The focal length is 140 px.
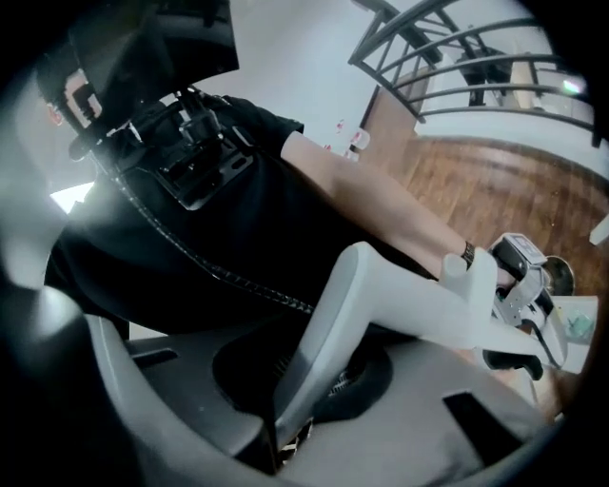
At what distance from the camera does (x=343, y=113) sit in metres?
1.839

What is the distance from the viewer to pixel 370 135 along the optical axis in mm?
1795

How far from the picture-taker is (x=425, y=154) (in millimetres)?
967

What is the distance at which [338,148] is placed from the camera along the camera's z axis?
1.909m

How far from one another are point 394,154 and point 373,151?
43.2cm

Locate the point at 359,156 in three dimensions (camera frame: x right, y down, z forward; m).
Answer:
(0.847, -1.311, 1.985)

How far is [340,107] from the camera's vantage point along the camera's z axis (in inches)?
70.20

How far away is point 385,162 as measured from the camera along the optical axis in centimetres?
144.6

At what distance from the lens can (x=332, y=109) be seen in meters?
1.787

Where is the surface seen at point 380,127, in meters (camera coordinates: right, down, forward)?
(1.070, -1.602, 1.601)

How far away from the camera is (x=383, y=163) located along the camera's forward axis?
1.478 m

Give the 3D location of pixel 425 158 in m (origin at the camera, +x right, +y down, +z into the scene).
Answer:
(1.095, -0.743, 0.968)

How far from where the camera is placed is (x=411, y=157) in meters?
1.117
